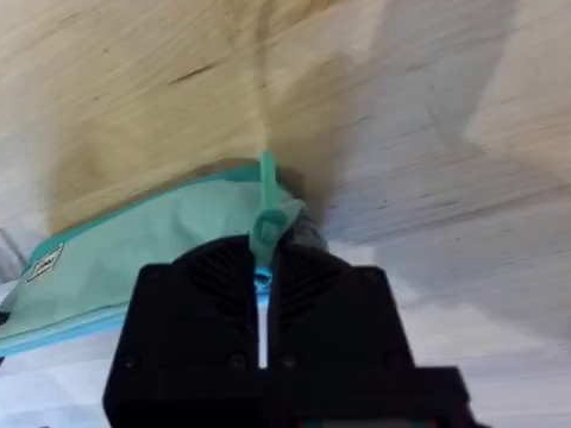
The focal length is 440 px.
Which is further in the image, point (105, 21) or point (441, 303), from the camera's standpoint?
point (441, 303)

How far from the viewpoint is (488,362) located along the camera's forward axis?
291 mm

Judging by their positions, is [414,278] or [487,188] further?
[414,278]

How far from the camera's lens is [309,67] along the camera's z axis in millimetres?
241

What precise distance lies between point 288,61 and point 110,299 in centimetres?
16.2

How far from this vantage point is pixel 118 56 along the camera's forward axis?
26.2cm

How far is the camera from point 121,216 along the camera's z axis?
266mm

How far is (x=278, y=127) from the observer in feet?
0.846

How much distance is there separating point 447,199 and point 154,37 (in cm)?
19.5

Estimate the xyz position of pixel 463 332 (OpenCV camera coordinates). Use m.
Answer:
(0.113, 0.075, 0.286)

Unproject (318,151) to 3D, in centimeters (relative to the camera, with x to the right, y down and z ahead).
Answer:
(1.9, -3.7, 25.9)

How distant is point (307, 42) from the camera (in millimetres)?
236

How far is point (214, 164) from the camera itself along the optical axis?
10.88 inches

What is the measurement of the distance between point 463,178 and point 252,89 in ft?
0.423

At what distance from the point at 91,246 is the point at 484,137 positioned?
0.766 feet

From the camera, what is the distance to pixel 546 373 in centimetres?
28.5

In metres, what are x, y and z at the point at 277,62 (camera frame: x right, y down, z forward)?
(-0.005, -0.085, 0.243)

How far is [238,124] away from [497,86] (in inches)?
5.54

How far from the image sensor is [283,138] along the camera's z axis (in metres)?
0.260

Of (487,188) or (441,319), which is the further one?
(441,319)

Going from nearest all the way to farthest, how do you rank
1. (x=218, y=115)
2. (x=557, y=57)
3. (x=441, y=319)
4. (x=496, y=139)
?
(x=557, y=57) < (x=496, y=139) < (x=218, y=115) < (x=441, y=319)

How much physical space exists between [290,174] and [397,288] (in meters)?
0.100

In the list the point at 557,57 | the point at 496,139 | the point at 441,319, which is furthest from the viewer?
the point at 441,319
